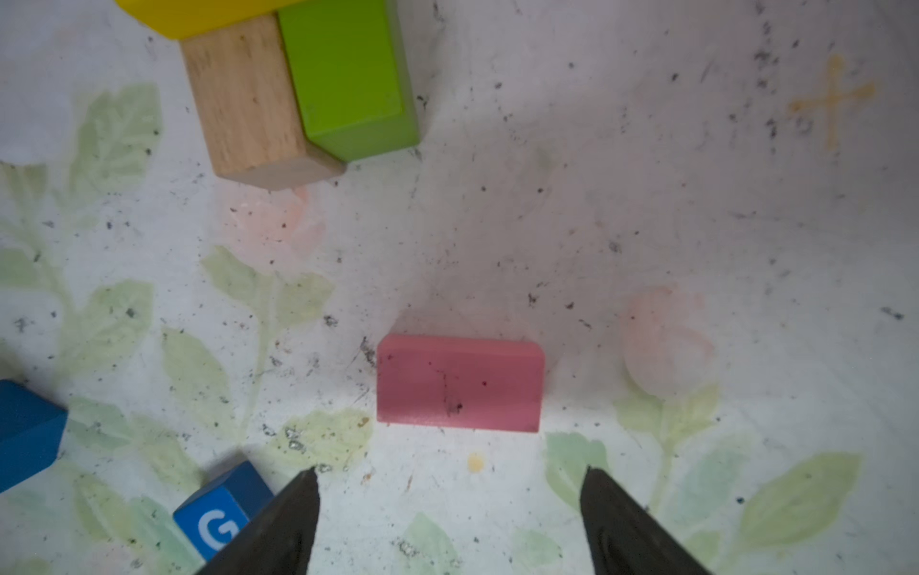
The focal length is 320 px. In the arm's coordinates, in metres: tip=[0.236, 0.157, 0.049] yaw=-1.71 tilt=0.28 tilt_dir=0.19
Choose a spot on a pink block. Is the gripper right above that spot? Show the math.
Pink block: pixel (448, 382)
Where the gripper would land: (453, 436)
Gap right in the picture ~ -0.003 m
Gap up in the picture ~ 0.019 m
Picture right, in the arm's axes = (cos(yaw), sin(yaw)) = (cos(-1.71), sin(-1.71)) = (-0.139, -0.990)
Picture up, in the arm's axes = (-sin(yaw), cos(yaw)) = (0.990, -0.139)
Move = gap right * picture right + gap up * picture up = -0.003 * (-0.139, -0.990) + 0.019 * (0.990, -0.139) = (0.019, 0.000) m
Target = tip + move = (0.236, 0.157) + (0.019, 0.000) = (0.255, 0.157) m
Length of the move = sqrt(0.019**2 + 0.000**2) = 0.019 m
Lined up (within 0.02 m)? 0.019 < 0.02, so yes
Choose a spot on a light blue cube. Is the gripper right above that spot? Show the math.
Light blue cube: pixel (215, 513)
Where the gripper would land: (453, 436)
Gap right in the picture ~ -0.098 m
Gap up in the picture ~ -0.037 m
Picture right, in the arm's axes = (cos(yaw), sin(yaw)) = (cos(-1.71), sin(-1.71)) = (-0.139, -0.990)
Picture up, in the arm's axes = (-sin(yaw), cos(yaw)) = (0.990, -0.139)
Move = gap right * picture right + gap up * picture up = -0.098 * (-0.139, -0.990) + (-0.037) * (0.990, -0.139) = (-0.023, 0.102) m
Target = tip + move = (0.236, 0.157) + (-0.023, 0.102) = (0.213, 0.259) m
Length of the move = sqrt((-0.023)**2 + 0.102**2) = 0.105 m
Lined up (within 0.02 m)? 0.105 >= 0.02, so no
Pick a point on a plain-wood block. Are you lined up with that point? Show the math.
Plain-wood block: pixel (263, 152)
Where the gripper would land: (453, 436)
Gap right in the picture ~ -0.053 m
Gap up in the picture ~ 0.090 m
Picture right, in the arm's axes = (cos(yaw), sin(yaw)) = (cos(-1.71), sin(-1.71)) = (-0.139, -0.990)
Picture up, in the arm's axes = (-sin(yaw), cos(yaw)) = (0.990, -0.139)
Move = gap right * picture right + gap up * picture up = -0.053 * (-0.139, -0.990) + 0.090 * (0.990, -0.139) = (0.096, 0.040) m
Target = tip + move = (0.236, 0.157) + (0.096, 0.040) = (0.332, 0.197) m
Length of the move = sqrt(0.096**2 + 0.040**2) = 0.104 m
Lined up (within 0.02 m)? 0.104 >= 0.02, so no
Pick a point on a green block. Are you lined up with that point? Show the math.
Green block: pixel (342, 37)
Where the gripper would land: (453, 436)
Gap right in the picture ~ -0.028 m
Gap up in the picture ~ 0.115 m
Picture right, in the arm's axes = (cos(yaw), sin(yaw)) = (cos(-1.71), sin(-1.71)) = (-0.139, -0.990)
Picture up, in the arm's axes = (-sin(yaw), cos(yaw)) = (0.990, -0.139)
Move = gap right * picture right + gap up * picture up = -0.028 * (-0.139, -0.990) + 0.115 * (0.990, -0.139) = (0.118, 0.012) m
Target = tip + move = (0.236, 0.157) + (0.118, 0.012) = (0.354, 0.169) m
Length of the move = sqrt(0.118**2 + 0.012**2) = 0.119 m
Lined up (within 0.02 m)? 0.119 >= 0.02, so no
